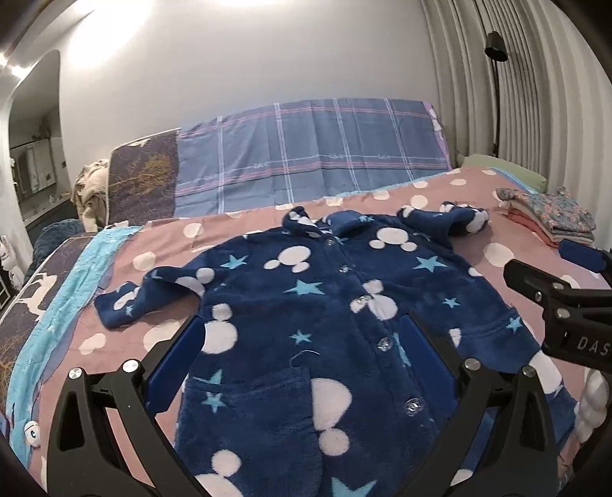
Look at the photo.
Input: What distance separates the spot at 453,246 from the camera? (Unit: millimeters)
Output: About 377 mm.
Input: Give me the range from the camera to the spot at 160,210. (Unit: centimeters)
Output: About 97.4 cm from the camera.
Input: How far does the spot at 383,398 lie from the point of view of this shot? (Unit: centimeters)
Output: It's about 16.7 cm away.
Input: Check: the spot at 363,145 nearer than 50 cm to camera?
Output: no
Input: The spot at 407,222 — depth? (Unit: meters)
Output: Depth: 0.438 m.
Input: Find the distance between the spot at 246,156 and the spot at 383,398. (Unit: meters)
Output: That's roughly 1.079 m.
